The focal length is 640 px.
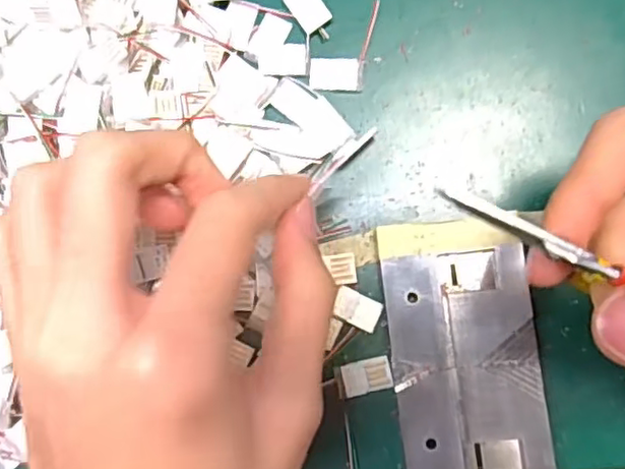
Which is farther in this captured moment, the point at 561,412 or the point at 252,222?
the point at 561,412

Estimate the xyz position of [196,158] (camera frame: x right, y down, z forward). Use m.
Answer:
(-0.032, -0.021, 0.178)

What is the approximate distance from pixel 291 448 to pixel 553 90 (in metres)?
0.154

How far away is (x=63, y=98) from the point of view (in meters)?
0.227

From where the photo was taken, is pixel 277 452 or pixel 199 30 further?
pixel 199 30

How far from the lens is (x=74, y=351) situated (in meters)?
0.146

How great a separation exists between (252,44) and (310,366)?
127 millimetres

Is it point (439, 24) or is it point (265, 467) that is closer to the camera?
point (265, 467)

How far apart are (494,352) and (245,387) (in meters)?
0.094

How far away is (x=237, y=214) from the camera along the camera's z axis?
16.6cm

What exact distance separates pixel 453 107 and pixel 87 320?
152 mm

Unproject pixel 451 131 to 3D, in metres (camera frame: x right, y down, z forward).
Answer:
(0.051, -0.038, 0.236)

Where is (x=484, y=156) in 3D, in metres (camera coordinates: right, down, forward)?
(0.063, -0.029, 0.235)

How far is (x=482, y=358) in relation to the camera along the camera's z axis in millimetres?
222

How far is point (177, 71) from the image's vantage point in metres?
0.235

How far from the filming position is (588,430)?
0.226 metres

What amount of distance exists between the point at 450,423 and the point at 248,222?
10.7 centimetres

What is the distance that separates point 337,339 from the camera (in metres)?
0.234

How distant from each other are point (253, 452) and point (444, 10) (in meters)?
0.170

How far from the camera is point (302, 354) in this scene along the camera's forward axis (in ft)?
0.586

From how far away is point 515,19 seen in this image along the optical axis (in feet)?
0.770
